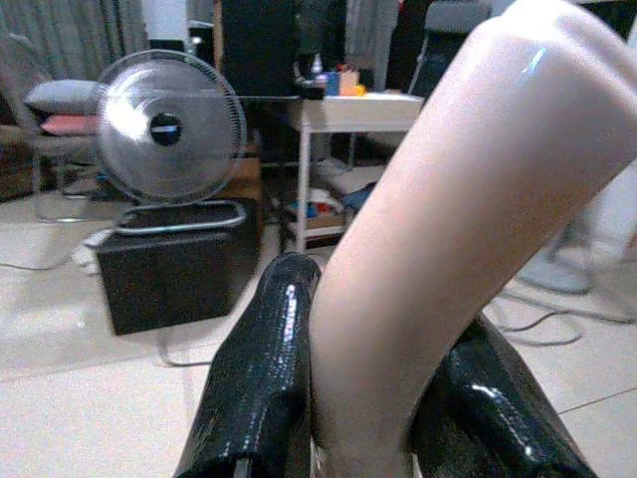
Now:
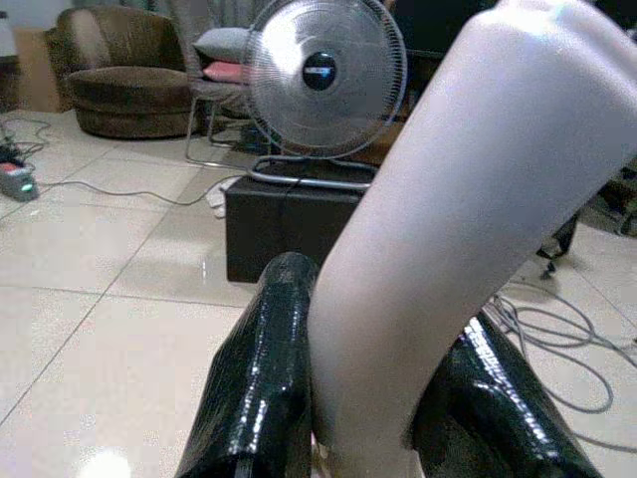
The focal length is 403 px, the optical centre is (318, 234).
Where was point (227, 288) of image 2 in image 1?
[117, 343]
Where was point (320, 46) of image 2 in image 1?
[163, 106]
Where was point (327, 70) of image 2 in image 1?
[173, 127]
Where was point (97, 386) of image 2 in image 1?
out of view
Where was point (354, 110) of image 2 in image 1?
[206, 158]
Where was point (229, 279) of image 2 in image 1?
[117, 333]
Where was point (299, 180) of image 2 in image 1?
[167, 228]
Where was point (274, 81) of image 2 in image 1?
[124, 142]
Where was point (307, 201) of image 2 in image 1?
[178, 246]
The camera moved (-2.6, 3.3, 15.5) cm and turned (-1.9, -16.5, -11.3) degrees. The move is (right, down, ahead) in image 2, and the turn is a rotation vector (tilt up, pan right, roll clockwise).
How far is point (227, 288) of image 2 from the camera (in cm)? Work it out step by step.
In image 1: (117, 343)
Lens distortion: small
With the camera's turn undone = (117, 343) rotated by (1.9, 16.5, 11.3) degrees = (233, 293)
Parallax in x = 233 - 227 = 6 px, too small to triangulate
Depth ≈ 112.1 cm
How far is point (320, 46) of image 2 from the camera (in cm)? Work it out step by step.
In image 1: (163, 106)
Lens distortion: small
With the camera's turn undone = (163, 106) rotated by (1.9, 16.5, 11.3) degrees = (312, 83)
Parallax in y = 83 - 46 = 37 px
Pixels from centre = 83 - 234 = -151 px
Depth = (focal length · move down - pixels from centre · move ahead) / parallax = (403 · 3.3 - (-151) · 15.5) / 37 = (1329.9 - (-2340.5)) / 37 = 3670.4 / 37 = 99.2 cm
